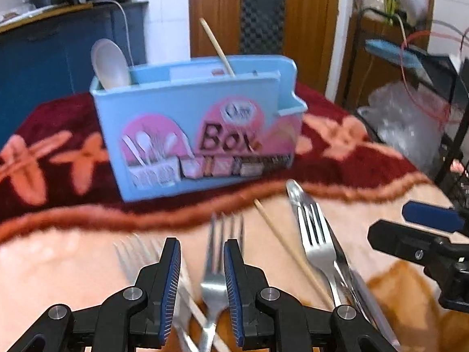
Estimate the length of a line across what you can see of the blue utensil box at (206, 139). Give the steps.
True size: about 12.4 cm
Opposite edges: (189, 60), (217, 186)
Size in pixels = sqrt((217 - 189)^2 + (186 - 60)^2) = 129 px
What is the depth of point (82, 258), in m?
0.173
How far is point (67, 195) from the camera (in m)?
0.231
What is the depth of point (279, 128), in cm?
22.3
